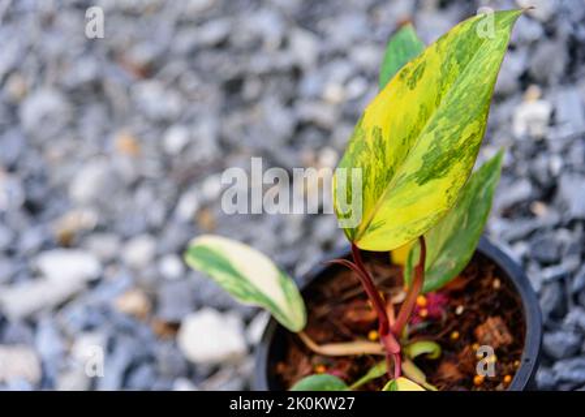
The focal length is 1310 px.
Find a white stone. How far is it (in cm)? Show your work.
Position in the image: (211, 338)
Edge pixels: (179, 332), (245, 343)
Apparent size = sqrt((245 - 179)^2 + (343 - 332)^2) = 67 px
True size: about 3.6 cm
Depth = focal length * true size / apparent size = 1310 * 3.6 / 67 = 70.4 cm
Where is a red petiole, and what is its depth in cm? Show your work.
Position in the image: (383, 310)
Edge pixels: (353, 244), (400, 374)
Apparent size = sqrt((400 - 353)^2 + (374 - 244)^2) = 138 px
True size: about 5.7 cm
Depth = focal length * true size / apparent size = 1310 * 5.7 / 138 = 54.1 cm
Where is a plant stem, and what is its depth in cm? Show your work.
Position in the image: (412, 291)
Edge pixels: (399, 335), (424, 236)
Apparent size = sqrt((424 - 399)^2 + (335 - 236)^2) = 102 px
True size: about 4.1 cm
Depth = focal length * true size / apparent size = 1310 * 4.1 / 102 = 52.7 cm
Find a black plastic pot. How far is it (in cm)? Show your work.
Position in the image: (486, 250)
Edge pixels: (262, 339), (538, 310)
Apparent size = sqrt((538 - 262)^2 + (339 - 310)^2) = 278 px
True size: about 12.0 cm
Depth = focal length * true size / apparent size = 1310 * 12.0 / 278 = 56.5 cm
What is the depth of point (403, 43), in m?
0.559
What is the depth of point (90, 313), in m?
0.727
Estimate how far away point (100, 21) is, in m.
0.880
